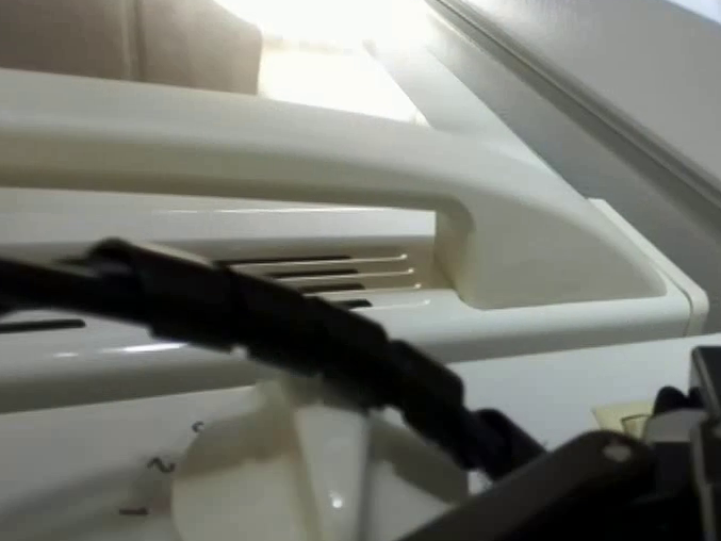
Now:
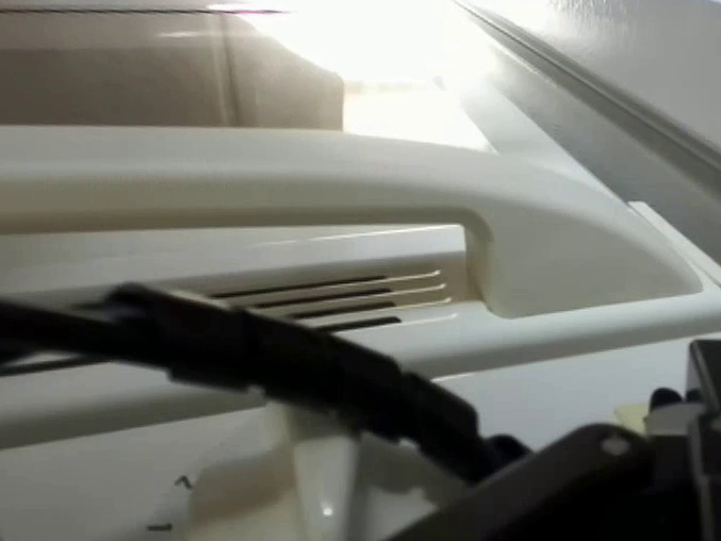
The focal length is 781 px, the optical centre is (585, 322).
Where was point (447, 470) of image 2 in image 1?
[454, 462]
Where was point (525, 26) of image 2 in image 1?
[473, 3]
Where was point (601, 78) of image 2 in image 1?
[553, 67]
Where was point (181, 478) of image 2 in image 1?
[154, 460]
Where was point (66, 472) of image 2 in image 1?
[24, 447]
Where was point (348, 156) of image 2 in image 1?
[333, 132]
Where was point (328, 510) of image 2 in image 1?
[337, 502]
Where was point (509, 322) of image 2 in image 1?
[482, 313]
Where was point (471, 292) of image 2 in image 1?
[440, 279]
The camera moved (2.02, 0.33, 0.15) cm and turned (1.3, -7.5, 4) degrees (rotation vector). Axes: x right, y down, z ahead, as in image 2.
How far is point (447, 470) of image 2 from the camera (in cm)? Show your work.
Match in image 1: (454, 462)
Lens distortion: small
Without the rotation = (454, 462) rotated by (-1.3, 7.5, -4) degrees = (568, 484)
Parallax in x = 568 - 447 = 121 px
Pixels from centre = 568 - 585 = -17 px
Depth = (focal length · move right - pixels from centre · move ahead) / parallax = (781 · 2.02 - (-17) · 0.15) / 121 = (1577.62 - (-2.55)) / 121 = 1580.17 / 121 = 13.1 cm
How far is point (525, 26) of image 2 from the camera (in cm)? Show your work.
Match in image 1: (473, 3)
Lens distortion: small
Without the rotation = (473, 3) rotated by (-1.3, 7.5, -4) degrees = (556, 32)
Parallax in x = 556 - 525 = 31 px
Pixels from centre = 556 - 585 = -29 px
Depth = (focal length · move right - pixels from centre · move ahead) / parallax = (781 · 2.02 - (-29) · 0.15) / 31 = (1577.62 - (-4.35)) / 31 = 1581.97 / 31 = 51.0 cm
